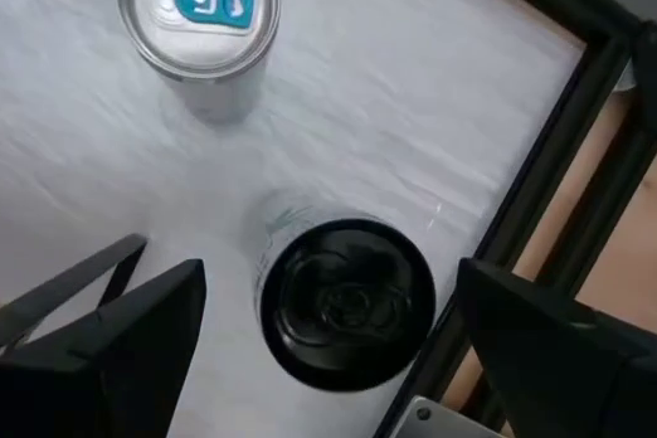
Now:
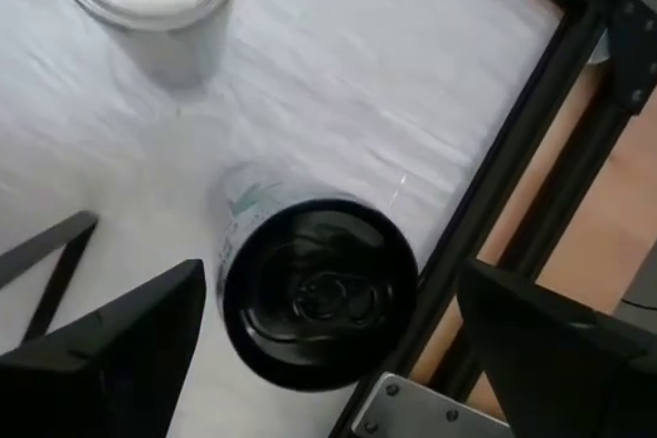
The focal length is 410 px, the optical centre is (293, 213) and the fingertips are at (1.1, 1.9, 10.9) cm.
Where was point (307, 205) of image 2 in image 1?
[334, 224]
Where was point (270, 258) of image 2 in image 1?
[300, 271]
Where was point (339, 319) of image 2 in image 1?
[362, 326]
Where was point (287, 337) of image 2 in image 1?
[317, 342]
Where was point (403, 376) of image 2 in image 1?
[434, 401]
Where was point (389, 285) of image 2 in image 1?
[408, 296]
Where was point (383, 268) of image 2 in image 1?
[402, 282]
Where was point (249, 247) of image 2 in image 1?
[283, 260]
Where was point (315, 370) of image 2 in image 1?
[341, 374]
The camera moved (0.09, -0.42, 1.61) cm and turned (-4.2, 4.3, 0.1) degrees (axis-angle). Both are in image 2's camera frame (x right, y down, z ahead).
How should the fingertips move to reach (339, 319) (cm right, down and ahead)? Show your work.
In image 1: (362, 326)
Lens distortion: small
Without the rotation = (362, 326) rotated by (4.2, -4.3, -0.1) degrees = (330, 293)
Disparity in y = 293 - 319 = -26 px
Pixels from centre = 293 - 213 = 80 px
Depth = (focal length · move down - pixels from centre · move ahead) / disparity = (410 · (-0.42) - 80 · 1.61) / (-26) = (-172.2 - 128.8) / (-26) = -301 / (-26) = 11.6 cm
Right of the camera = (x - centre x) · depth / focal length = (339 - 293) · 11.6 / 410 = 1.3 cm
Down from the camera = (y - centre y) · depth / focal length = (319 - 213) · 11.6 / 410 = 3.0 cm
Offset = (right, down, depth) - fingertips = (1.3, 3.0, 11.6) - (1.1, 1.9, 10.9) = (0.2, 1.1, 0.7) cm
Between the fingers? maybe
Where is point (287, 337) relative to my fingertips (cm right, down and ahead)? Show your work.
In image 1: (317, 342)
Lens distortion: small
Without the rotation = (317, 342) rotated by (4.2, -4.3, -0.1) degrees = (286, 309)
Disparity in y = 309 - 337 = -28 px
Pixels from centre = 309 - 213 = 96 px
Depth = (focal length · move down - pixels from centre · move ahead) / disparity = (410 · (-0.42) - 96 · 1.61) / (-28) = (-172.2 - 154.56) / (-28) = -326.76 / (-28) = 11.7 cm
Right of the camera = (x - centre x) · depth / focal length = (287 - 293) · 11.7 / 410 = -0.2 cm
Down from the camera = (y - centre y) · depth / focal length = (337 - 213) · 11.7 / 410 = 3.5 cm
Offset = (right, down, depth) - fingertips = (-0.2, 3.5, 11.7) - (1.1, 1.9, 10.9) = (-1.3, 1.6, 0.8) cm
Between the fingers? no
